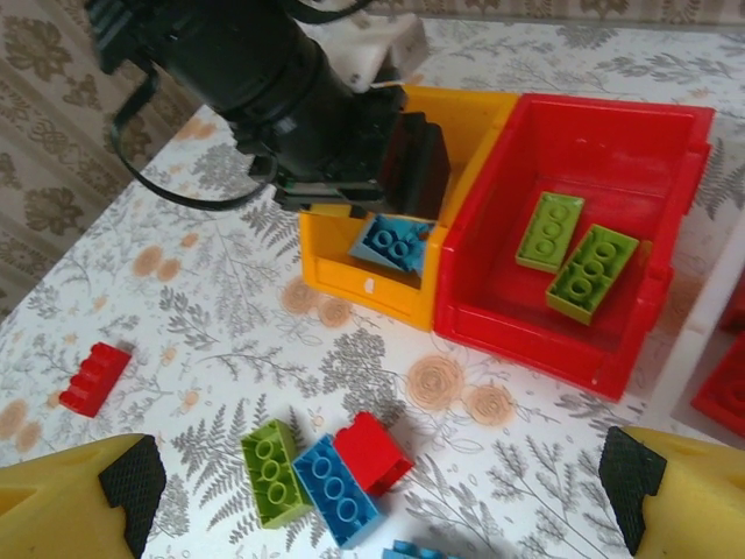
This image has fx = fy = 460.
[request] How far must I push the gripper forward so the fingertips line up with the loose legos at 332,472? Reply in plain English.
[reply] The axial distance from the jaws to the loose legos at 332,472 is 14.4 cm.
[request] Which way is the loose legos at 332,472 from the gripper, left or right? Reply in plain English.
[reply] For alignment with the loose legos at 332,472, the direction of travel is left.
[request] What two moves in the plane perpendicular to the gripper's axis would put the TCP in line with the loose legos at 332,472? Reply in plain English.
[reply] To center the loose legos at 332,472 on the tool axis, the gripper moves 2.8 cm to the left and 16.6 cm down.
